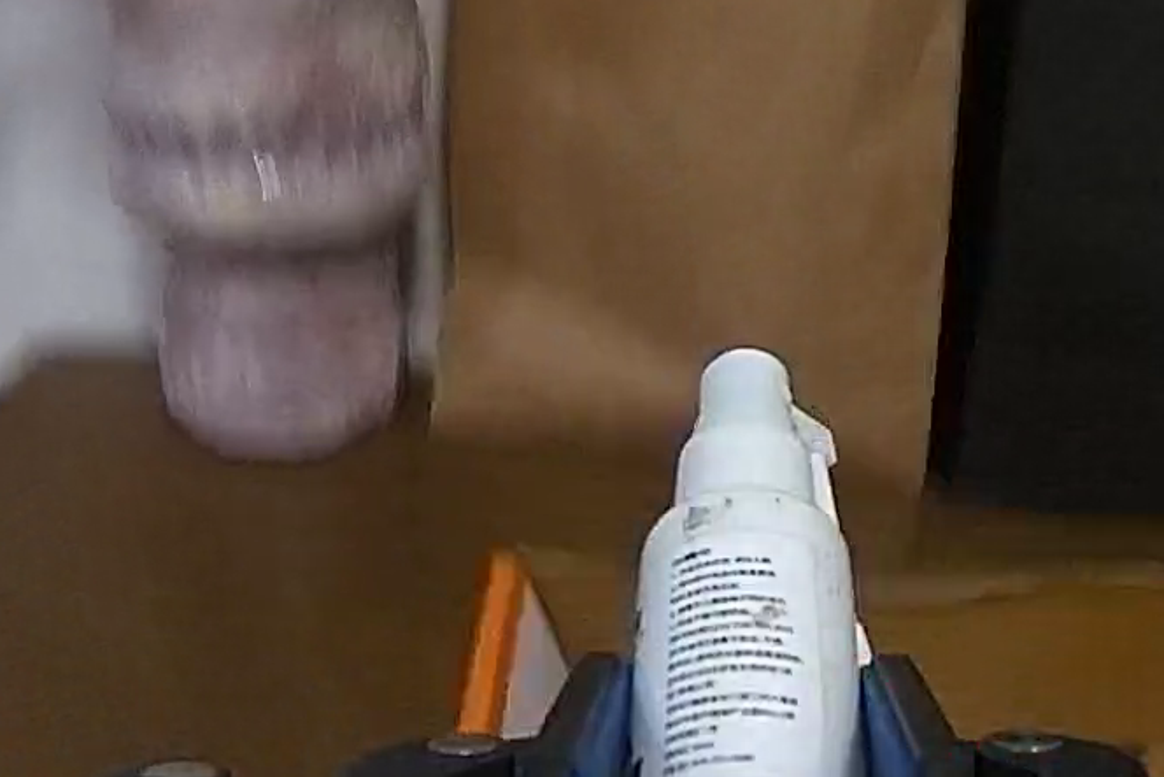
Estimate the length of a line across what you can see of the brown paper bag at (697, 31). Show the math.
Actual span ≈ 20.7 cm
Opposite edges: (451, 11), (958, 53)
Span in pixels = sqrt((958 - 451)^2 + (53 - 11)^2) = 509 px
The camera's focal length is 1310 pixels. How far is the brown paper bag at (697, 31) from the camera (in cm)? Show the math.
Distance = focal length * actual span / span in pixels = 1310 * 20.7 / 509 = 53.3 cm
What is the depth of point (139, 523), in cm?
46.1
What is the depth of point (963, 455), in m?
0.522
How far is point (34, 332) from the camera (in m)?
0.620
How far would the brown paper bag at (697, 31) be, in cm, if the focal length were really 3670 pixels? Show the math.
Distance = focal length * actual span / span in pixels = 3670 * 20.7 / 509 = 149.3 cm
